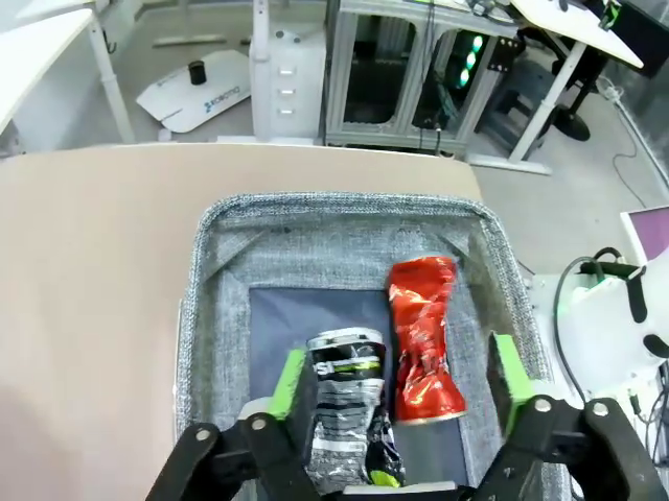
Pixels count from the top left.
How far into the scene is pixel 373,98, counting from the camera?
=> 156.3 centimetres
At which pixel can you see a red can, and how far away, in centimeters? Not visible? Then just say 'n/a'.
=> 424,339, 24.7 centimetres
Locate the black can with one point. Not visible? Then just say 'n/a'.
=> 344,407
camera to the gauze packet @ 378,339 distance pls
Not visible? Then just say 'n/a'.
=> n/a
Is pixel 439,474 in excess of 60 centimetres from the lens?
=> No
